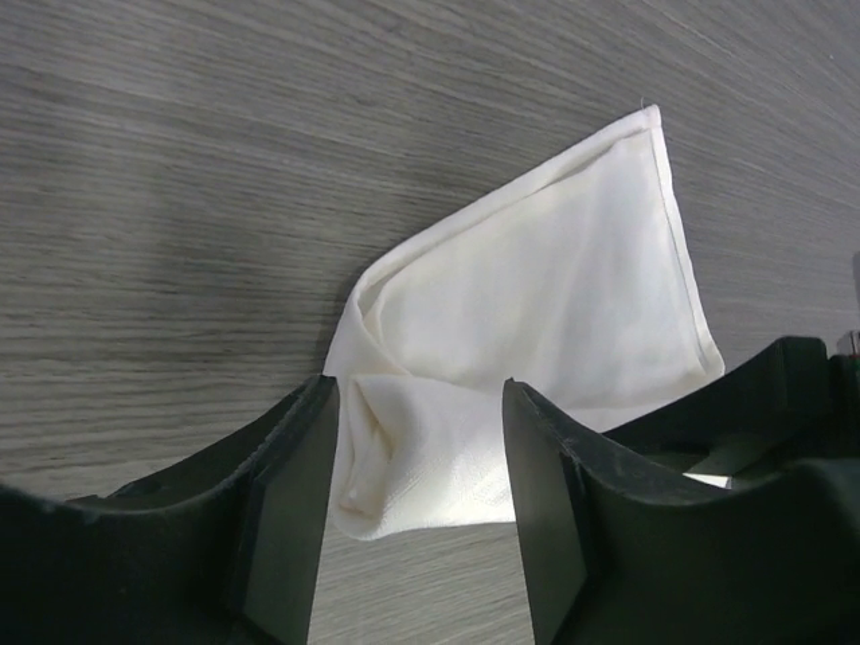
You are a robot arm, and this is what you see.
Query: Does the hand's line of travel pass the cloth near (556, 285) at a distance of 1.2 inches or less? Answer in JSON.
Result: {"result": false}
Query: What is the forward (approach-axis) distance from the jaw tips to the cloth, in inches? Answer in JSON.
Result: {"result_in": 3.3}
